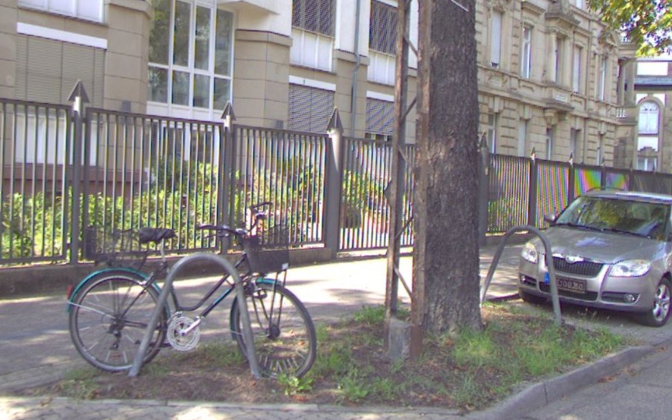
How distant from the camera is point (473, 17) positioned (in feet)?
21.4

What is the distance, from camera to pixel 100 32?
1512cm

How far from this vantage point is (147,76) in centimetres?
1860

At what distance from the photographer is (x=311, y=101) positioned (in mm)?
21123

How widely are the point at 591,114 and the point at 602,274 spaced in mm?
31593

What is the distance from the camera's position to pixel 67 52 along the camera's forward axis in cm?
1462

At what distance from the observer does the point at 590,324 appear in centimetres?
862

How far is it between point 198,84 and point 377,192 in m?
9.49

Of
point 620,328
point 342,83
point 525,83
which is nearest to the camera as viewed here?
point 620,328

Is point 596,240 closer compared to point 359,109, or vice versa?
point 596,240

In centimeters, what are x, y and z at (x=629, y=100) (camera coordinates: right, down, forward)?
(1522, -560, 4221)

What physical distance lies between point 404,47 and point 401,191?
1058 mm

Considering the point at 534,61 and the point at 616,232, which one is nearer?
the point at 616,232

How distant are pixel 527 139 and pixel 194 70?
19303mm

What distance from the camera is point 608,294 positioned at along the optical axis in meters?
9.52

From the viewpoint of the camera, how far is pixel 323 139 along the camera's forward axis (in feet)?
39.4

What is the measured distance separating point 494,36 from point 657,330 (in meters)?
22.6

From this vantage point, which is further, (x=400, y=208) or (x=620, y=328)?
(x=620, y=328)

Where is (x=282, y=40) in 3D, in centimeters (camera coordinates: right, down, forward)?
(-144, -432, 1985)

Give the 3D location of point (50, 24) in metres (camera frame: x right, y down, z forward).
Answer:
(-5.63, -3.53, 14.16)

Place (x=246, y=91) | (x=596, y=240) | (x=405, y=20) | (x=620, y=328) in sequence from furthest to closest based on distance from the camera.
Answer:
(x=246, y=91), (x=596, y=240), (x=620, y=328), (x=405, y=20)

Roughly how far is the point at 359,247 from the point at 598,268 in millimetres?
4757

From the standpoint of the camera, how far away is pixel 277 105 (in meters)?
19.8
